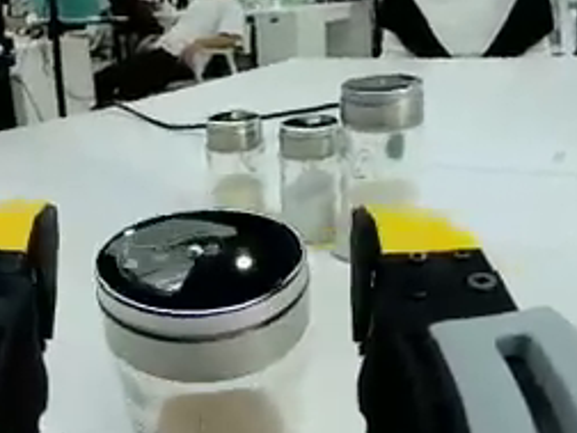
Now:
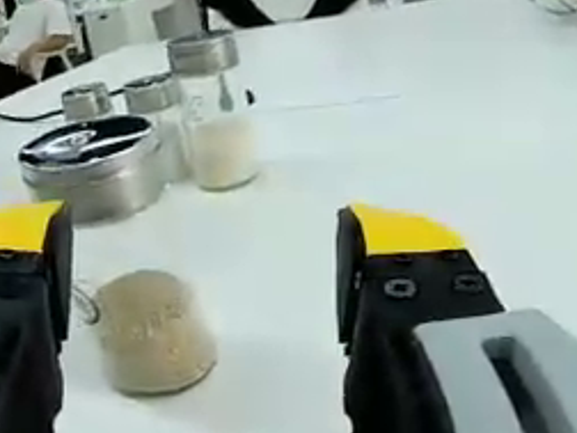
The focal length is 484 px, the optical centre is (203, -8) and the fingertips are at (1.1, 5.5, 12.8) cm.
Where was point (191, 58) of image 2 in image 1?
[368, 109]
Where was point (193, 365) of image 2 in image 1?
out of view
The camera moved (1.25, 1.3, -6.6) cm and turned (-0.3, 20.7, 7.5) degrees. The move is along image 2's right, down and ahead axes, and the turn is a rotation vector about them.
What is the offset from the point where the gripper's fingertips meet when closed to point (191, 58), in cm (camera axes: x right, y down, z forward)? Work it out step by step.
Match in image 1: (368, 109)
Lens distortion: too large to triangulate
Estimated depth ~ 35.6 cm
Right of the camera = (x - centre x) * depth / focal length = (191 - 203) * 35.6 / 484 = -0.9 cm
Down from the camera = (y - centre y) * depth / focal length = (58 - (-8)) * 35.6 / 484 = 4.9 cm
Offset = (right, down, depth) - fingertips = (-0.9, 4.9, 35.6) - (1.1, 5.5, 12.8) = (-2.0, -0.6, 22.8) cm
Would closing now pinch that exact spot? no
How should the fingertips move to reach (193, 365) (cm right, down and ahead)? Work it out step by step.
Match in image 1: out of view, so can't triangulate
Estimated depth ~ 16.0 cm
Right of the camera ~ -0.4 cm
Down from the camera ~ 15.8 cm
Offset = (right, down, depth) - fingertips = (-0.4, 15.8, 16.0) - (1.1, 5.5, 12.8) = (-1.5, 10.3, 3.2) cm
Would closing now pinch that exact spot? no
